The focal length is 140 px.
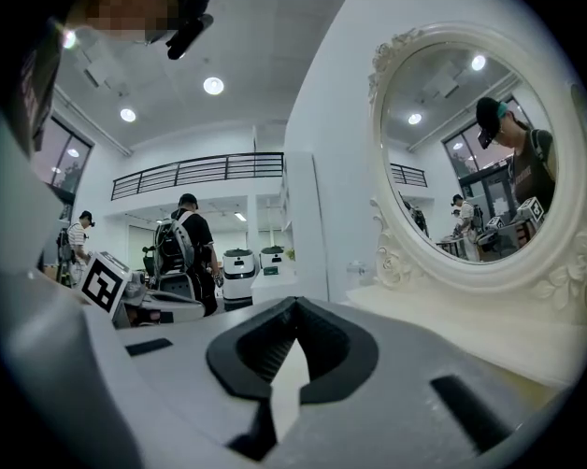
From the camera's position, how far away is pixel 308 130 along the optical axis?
1246mm

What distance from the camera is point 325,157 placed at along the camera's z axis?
92.9cm

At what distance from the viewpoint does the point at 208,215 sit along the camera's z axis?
179.16 inches

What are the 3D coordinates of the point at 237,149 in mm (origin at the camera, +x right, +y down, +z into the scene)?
(-1652, -2483, 3605)

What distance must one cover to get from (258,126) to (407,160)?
512.8 centimetres

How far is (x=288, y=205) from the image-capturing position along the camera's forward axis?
1.427 meters

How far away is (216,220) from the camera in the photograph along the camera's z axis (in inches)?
182.51

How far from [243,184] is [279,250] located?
2072mm

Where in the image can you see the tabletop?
(463, 325)

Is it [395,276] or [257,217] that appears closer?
[395,276]

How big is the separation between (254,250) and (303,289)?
229.3cm

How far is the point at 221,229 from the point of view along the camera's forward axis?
4709mm

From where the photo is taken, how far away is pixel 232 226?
487.1cm

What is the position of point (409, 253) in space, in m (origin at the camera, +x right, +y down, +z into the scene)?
(0.317, 0.055, 0.318)

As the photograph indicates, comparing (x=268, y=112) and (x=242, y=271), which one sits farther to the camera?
(x=268, y=112)

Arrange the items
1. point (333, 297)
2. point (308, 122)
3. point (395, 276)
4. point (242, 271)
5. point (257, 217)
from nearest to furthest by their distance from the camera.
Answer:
point (395, 276) < point (333, 297) < point (308, 122) < point (242, 271) < point (257, 217)

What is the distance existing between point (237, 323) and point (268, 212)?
4658mm

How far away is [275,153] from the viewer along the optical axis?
3.623 metres
